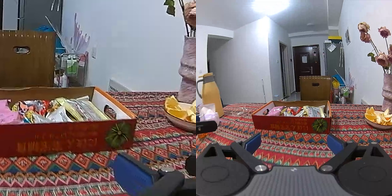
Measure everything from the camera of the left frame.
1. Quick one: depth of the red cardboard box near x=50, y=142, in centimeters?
approx. 44 centimeters
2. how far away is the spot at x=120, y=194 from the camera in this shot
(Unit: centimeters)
approx. 37 centimeters
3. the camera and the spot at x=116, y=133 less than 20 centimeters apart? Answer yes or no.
no
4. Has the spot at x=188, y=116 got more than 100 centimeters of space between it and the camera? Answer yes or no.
no
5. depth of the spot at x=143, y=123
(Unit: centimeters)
approx. 66 centimeters
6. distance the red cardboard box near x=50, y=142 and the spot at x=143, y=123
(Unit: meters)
approx. 0.30 meters
